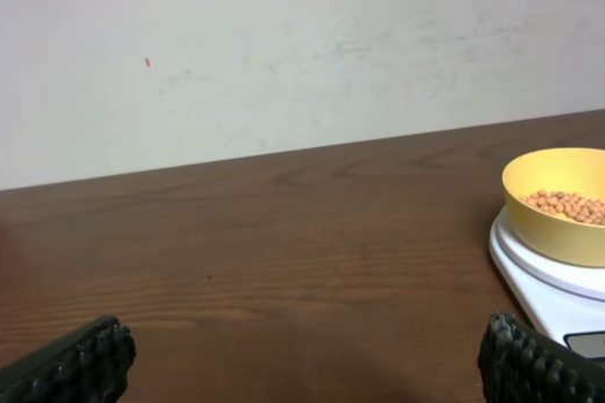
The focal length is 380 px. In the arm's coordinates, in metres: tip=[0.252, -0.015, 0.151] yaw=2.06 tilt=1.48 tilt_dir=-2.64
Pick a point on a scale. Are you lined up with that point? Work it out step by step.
Scale: pixel (602, 309)
Where the gripper would land, going straight down: below the image
Gap right in the image ≈ 0.182 m
Gap up in the image ≈ 0.114 m
Image right, in the arm's axes = (cos(yaw), sin(yaw)) = (cos(2.06), sin(2.06)) = (-0.470, 0.883)
Image up, in the arm's axes = (-sin(yaw), cos(yaw)) = (-0.883, -0.470)
Move = gap right × image right + gap up × image up = 0.182 × (-0.470, 0.883) + 0.114 × (-0.883, -0.470) = (-0.186, 0.107) m
New position = tip + move = (0.252, -0.015) + (-0.186, 0.107) = (0.066, 0.092) m
Distance to move = √((-0.186)² + 0.107²) = 0.215 m
Lined up (within 0.02 m)? 0.215 ≥ 0.02, so no
